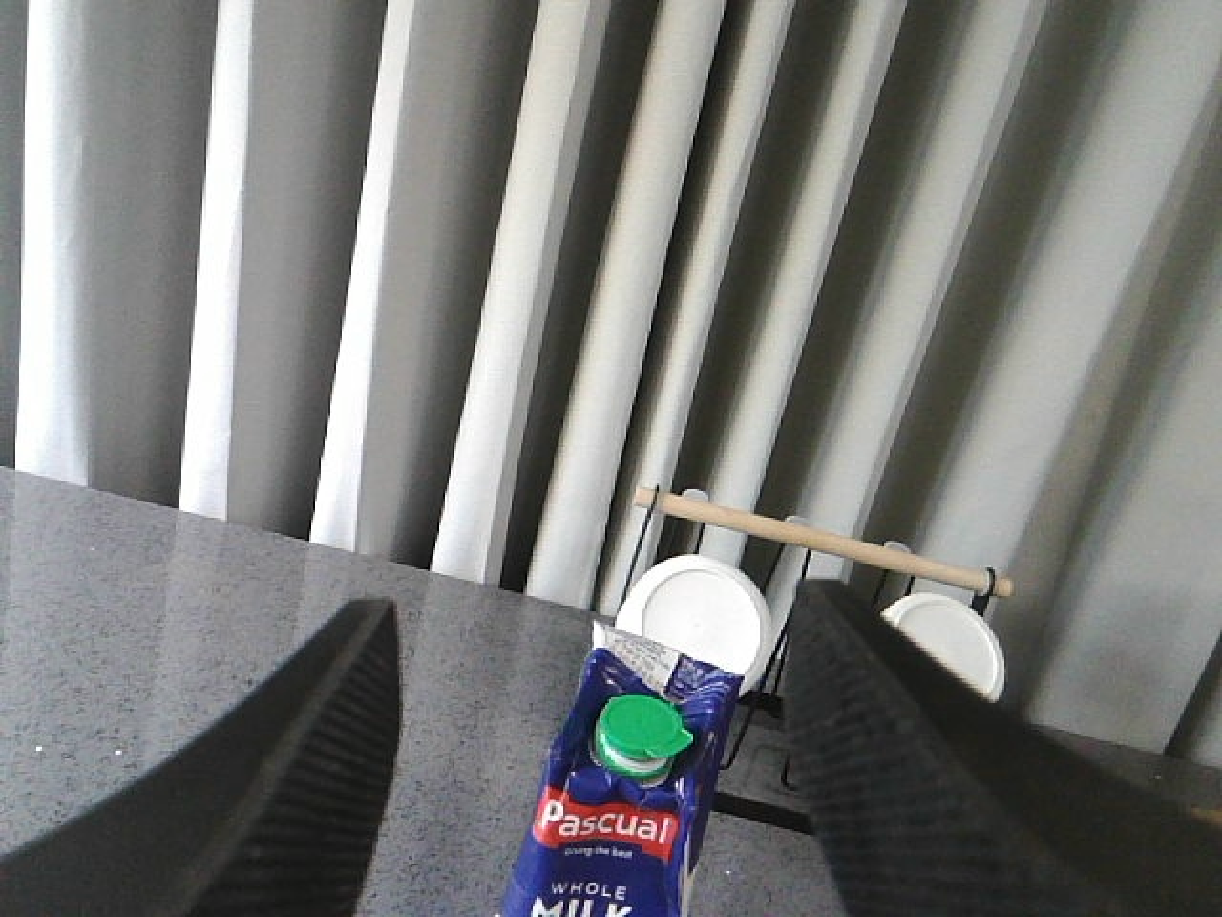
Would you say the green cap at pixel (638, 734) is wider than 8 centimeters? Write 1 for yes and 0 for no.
0
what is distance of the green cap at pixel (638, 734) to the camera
342 millimeters.
